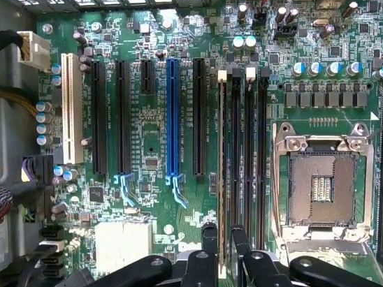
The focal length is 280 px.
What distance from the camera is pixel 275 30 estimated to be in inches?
8.19

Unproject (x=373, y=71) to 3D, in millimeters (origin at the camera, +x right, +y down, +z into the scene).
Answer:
(138, -55, 205)

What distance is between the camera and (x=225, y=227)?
21.6cm

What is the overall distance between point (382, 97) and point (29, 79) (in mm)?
280

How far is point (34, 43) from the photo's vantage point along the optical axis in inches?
8.37

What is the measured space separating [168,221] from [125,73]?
124 millimetres

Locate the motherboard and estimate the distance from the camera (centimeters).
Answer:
(148, 139), 22.5 centimeters

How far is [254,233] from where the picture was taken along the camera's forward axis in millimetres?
213

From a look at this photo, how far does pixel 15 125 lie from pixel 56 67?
5.6 cm

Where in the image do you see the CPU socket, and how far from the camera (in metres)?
(323, 187), 0.208 metres

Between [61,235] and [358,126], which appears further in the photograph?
[61,235]

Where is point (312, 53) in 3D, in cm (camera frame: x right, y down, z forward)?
(9.3, -6.9, 21.0)

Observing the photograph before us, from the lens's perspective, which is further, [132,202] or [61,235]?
[61,235]

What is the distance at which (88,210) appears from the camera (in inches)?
9.12

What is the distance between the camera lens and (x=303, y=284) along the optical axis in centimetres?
9.2

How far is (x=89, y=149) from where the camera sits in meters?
0.230

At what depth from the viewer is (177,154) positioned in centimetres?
21.9

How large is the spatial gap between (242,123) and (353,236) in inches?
4.83
